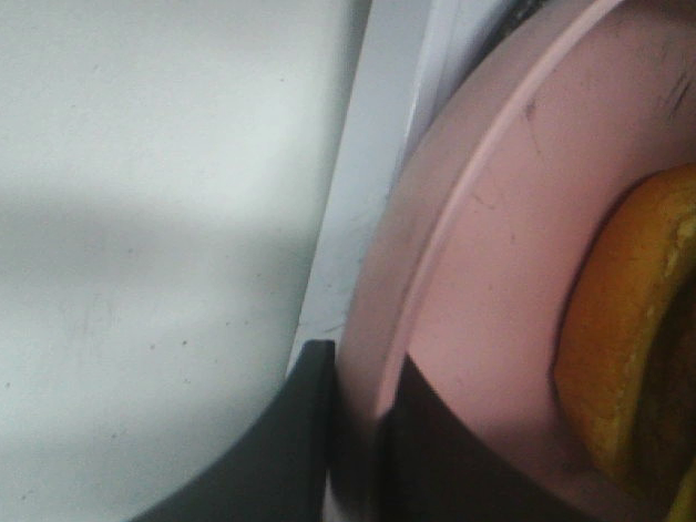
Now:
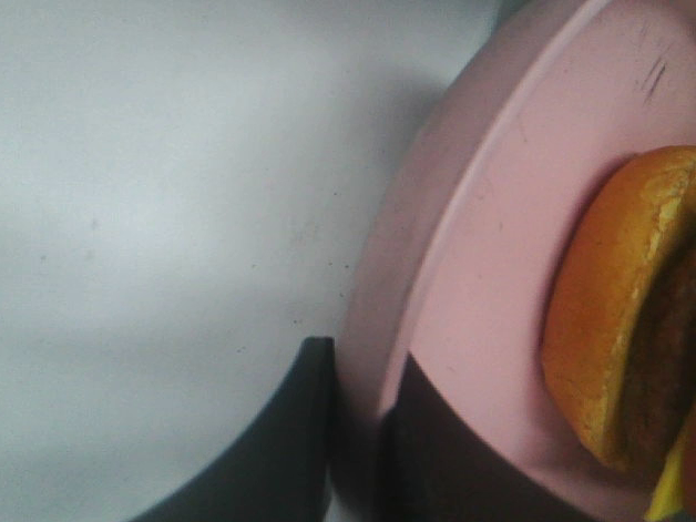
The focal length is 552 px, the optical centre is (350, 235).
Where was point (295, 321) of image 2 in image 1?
[131, 451]
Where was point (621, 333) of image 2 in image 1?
moved
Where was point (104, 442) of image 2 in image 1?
out of view
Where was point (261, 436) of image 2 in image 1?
on the gripper
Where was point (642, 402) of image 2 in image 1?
moved
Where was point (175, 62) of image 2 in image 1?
out of view
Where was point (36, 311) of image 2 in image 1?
out of view
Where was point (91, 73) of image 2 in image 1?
out of view
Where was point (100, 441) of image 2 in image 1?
out of view
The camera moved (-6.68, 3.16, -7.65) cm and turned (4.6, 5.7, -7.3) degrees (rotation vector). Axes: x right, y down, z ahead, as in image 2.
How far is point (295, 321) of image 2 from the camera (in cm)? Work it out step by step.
Match in image 1: (131, 451)
Lens distortion: small
Corrected for the turn = (131, 451) rotated by (-4.6, -5.7, 7.3) degrees = (24, 480)
Disparity in x = 24 - 295 = -271 px
Pixels from centre = 24 - 350 = -326 px
Depth = (focal length * move right - pixels from centre * move ahead) / disparity = (552 * (-6.68) - (-326) * (-7.65)) / (-271) = (-3687.36 - 2493.9) / (-271) = -6181.26 / (-271) = 22.8 cm
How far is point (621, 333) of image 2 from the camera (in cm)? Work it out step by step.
Match in image 1: it moved, so can't triangulate
Estimated depth ≈ 13.6 cm
